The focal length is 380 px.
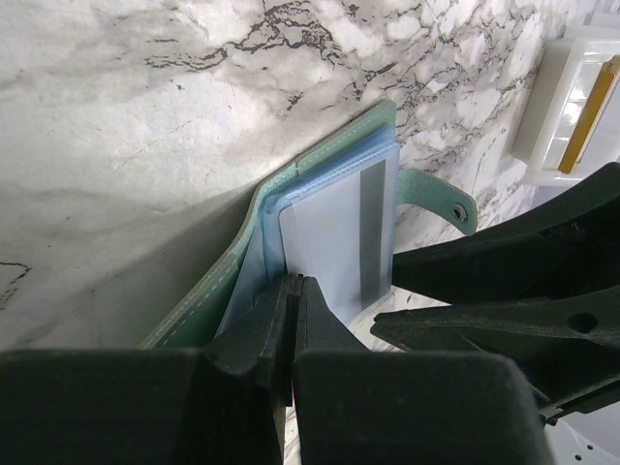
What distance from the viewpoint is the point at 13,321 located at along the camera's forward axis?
0.082m

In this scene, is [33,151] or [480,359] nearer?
[480,359]

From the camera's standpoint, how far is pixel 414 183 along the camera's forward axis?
198 mm

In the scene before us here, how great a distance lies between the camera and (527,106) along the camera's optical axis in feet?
1.102

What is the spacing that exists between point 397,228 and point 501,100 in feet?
0.453

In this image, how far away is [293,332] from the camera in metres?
0.113

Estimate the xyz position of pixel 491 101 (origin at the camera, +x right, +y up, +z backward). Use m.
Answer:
(0.123, 0.094, -0.260)

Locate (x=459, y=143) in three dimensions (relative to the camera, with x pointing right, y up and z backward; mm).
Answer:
(96, 61, -248)

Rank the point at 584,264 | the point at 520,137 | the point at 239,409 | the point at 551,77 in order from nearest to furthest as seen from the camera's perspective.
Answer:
the point at 239,409
the point at 584,264
the point at 551,77
the point at 520,137

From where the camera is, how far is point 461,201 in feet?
0.633

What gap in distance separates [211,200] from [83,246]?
36mm

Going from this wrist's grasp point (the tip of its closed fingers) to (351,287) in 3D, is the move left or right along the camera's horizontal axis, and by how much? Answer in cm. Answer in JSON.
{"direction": "right", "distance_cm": 2.4}

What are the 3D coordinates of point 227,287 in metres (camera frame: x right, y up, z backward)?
(-0.026, -0.015, -0.116)

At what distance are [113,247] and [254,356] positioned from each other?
47 millimetres

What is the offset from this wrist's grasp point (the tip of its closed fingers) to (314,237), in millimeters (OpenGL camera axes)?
(7, 19, 7)

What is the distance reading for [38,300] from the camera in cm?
8.4

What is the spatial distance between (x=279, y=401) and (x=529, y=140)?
349 mm

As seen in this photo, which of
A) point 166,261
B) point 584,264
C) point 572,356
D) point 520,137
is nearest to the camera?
point 166,261

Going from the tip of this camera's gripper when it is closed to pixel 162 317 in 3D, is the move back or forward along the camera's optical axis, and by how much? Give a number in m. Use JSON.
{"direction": "back", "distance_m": 0.035}

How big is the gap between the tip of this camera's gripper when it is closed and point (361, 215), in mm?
39

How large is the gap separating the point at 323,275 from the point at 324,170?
4.6 cm

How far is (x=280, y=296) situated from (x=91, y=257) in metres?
0.053

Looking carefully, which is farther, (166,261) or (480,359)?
(166,261)

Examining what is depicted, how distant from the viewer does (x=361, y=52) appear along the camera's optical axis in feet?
0.441

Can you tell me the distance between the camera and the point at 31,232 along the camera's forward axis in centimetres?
7.8

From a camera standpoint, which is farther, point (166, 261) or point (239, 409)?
point (166, 261)

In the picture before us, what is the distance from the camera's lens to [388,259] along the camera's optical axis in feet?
0.617
